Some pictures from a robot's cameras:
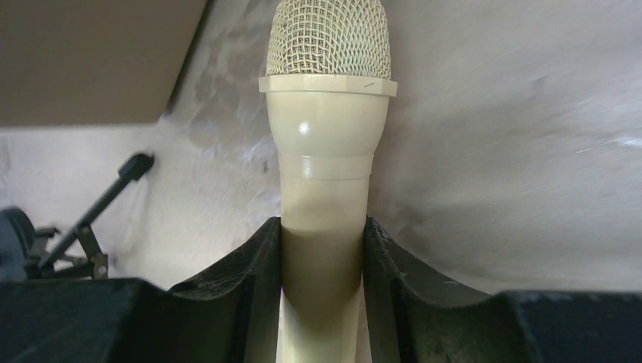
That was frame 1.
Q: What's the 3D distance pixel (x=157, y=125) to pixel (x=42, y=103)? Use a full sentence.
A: From pixel (x=157, y=125) to pixel (x=42, y=103) it is 2.8 in.
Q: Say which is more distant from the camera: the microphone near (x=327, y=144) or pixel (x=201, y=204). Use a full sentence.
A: Between the microphone near (x=327, y=144) and pixel (x=201, y=204), the one lying at greater depth is pixel (x=201, y=204).
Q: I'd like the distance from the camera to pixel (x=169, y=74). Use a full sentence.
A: The camera depth at pixel (x=169, y=74) is 7.7 in.
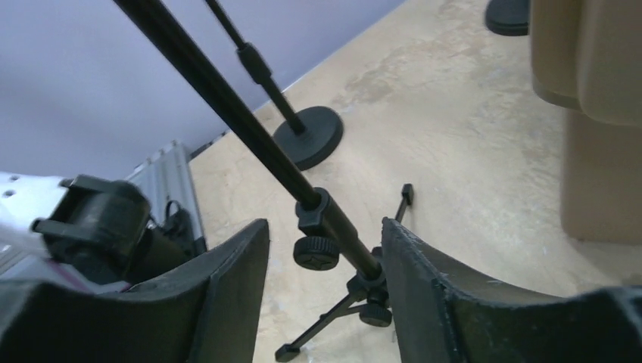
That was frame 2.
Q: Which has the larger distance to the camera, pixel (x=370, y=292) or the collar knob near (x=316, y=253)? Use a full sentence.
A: Comparing how far pixel (x=370, y=292) and the collar knob near (x=316, y=253) are from the camera, the farther is pixel (x=370, y=292).
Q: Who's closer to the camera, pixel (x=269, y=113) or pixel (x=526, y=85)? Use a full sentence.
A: Comparing pixel (x=269, y=113) with pixel (x=526, y=85), the nearer to the camera is pixel (x=526, y=85).
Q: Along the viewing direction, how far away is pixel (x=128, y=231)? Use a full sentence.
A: Pixel (x=128, y=231) sits 12.2 in from the camera.
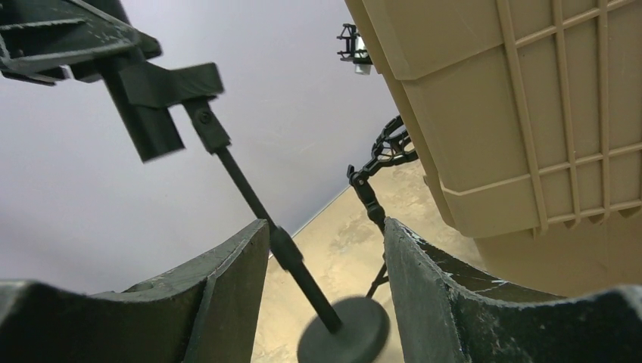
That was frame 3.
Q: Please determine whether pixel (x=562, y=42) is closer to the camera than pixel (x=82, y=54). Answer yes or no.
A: Yes
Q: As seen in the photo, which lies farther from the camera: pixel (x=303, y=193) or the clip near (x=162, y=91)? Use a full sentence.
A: Between pixel (x=303, y=193) and the clip near (x=162, y=91), the one lying at greater depth is pixel (x=303, y=193).
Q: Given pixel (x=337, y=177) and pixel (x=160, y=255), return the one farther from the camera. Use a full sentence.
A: Out of pixel (x=337, y=177) and pixel (x=160, y=255), the one further from the camera is pixel (x=337, y=177).
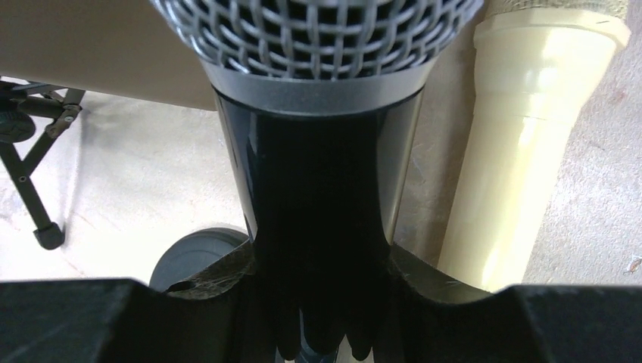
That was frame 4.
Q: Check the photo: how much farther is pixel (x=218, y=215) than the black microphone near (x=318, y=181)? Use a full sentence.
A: From the camera, pixel (x=218, y=215) is more distant than the black microphone near (x=318, y=181) by 6.0 in.
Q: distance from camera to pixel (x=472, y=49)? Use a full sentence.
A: The distance between the lens and pixel (x=472, y=49) is 6.2 in.
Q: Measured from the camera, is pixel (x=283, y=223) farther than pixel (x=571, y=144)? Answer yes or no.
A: No
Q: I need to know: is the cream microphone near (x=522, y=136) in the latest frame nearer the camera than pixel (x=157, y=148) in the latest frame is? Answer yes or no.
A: Yes
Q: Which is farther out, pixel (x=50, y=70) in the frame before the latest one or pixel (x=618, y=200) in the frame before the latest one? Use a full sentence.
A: As for pixel (x=50, y=70) in the frame before the latest one and pixel (x=618, y=200) in the frame before the latest one, the farther away is pixel (x=50, y=70) in the frame before the latest one.
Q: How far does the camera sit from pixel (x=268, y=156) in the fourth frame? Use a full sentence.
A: Pixel (x=268, y=156) in the fourth frame lies at roughly 2.5 in from the camera.
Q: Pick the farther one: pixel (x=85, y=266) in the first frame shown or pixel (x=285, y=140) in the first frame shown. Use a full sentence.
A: Of pixel (x=85, y=266) in the first frame shown and pixel (x=285, y=140) in the first frame shown, the camera is farther from pixel (x=85, y=266) in the first frame shown.
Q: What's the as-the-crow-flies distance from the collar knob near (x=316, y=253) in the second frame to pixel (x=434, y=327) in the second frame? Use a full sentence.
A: The actual distance between the collar knob near (x=316, y=253) in the second frame and pixel (x=434, y=327) in the second frame is close to 3.1 in.
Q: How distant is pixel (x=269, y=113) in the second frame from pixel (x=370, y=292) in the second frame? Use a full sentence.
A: The 3D distance between pixel (x=370, y=292) in the second frame and pixel (x=269, y=113) in the second frame comes to 15.7 in.
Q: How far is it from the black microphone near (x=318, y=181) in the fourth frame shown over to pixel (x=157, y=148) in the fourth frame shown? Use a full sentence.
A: As the crow flies, the black microphone near (x=318, y=181) in the fourth frame shown to pixel (x=157, y=148) in the fourth frame shown is 8.3 in.
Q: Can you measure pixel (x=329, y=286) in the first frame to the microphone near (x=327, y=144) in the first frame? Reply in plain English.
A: Straight-line distance, pixel (x=329, y=286) in the first frame to the microphone near (x=327, y=144) in the first frame: 2.1 in.
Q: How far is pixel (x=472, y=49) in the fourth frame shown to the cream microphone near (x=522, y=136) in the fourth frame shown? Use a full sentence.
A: Pixel (x=472, y=49) in the fourth frame shown and the cream microphone near (x=522, y=136) in the fourth frame shown are 2.4 in apart.
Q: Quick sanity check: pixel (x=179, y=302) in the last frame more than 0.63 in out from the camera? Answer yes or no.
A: Yes
